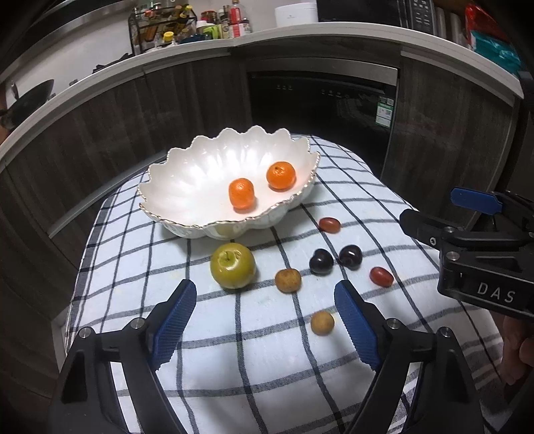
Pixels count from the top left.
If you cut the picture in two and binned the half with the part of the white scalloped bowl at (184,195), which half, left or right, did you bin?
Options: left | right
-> left
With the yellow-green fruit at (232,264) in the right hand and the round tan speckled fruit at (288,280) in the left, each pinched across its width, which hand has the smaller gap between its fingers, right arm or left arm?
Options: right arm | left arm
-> left arm
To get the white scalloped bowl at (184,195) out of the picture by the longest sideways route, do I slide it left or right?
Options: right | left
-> right
